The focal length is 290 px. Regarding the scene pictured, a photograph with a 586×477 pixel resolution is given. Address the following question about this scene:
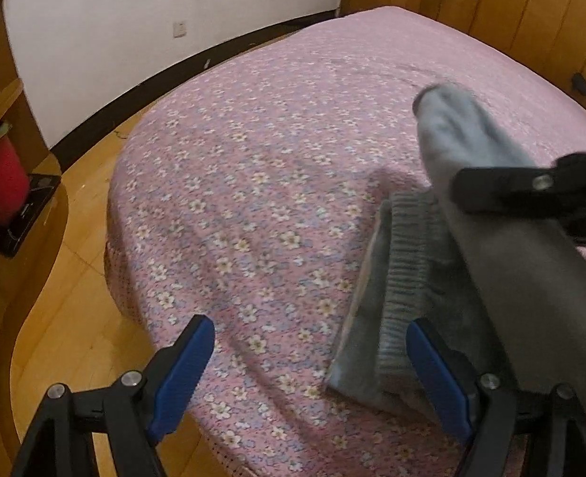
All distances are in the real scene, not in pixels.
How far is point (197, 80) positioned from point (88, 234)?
0.812 meters

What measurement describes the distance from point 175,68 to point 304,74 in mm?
1450

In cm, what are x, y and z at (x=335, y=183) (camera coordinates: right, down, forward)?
(3.2, -4.3, 22.1)

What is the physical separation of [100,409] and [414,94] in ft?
1.441

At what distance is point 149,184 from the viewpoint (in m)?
0.234

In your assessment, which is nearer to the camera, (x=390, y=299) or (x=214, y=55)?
(x=390, y=299)

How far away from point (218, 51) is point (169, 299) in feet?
6.319

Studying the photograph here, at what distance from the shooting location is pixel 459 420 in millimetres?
58

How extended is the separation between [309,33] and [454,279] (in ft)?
1.829

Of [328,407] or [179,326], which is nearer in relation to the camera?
[328,407]

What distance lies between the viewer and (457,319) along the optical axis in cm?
13.6

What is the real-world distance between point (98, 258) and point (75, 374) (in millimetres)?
378

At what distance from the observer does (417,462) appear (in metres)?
0.120

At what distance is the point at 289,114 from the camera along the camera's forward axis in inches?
10.87

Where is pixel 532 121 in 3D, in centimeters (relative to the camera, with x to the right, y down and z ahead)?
(46.5, -23.4, 39.2)

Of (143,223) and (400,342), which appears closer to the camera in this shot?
(400,342)

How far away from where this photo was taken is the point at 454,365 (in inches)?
2.98

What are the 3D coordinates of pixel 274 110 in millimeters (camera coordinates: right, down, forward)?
(-20, -132, 279)

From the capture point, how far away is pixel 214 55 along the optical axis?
5.167 feet

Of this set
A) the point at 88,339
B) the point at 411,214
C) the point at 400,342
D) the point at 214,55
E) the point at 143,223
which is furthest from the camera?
the point at 214,55

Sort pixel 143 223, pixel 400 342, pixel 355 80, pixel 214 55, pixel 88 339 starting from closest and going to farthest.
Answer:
pixel 400 342 < pixel 143 223 < pixel 355 80 < pixel 88 339 < pixel 214 55

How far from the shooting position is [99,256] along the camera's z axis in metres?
0.795

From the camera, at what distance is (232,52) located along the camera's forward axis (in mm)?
1705
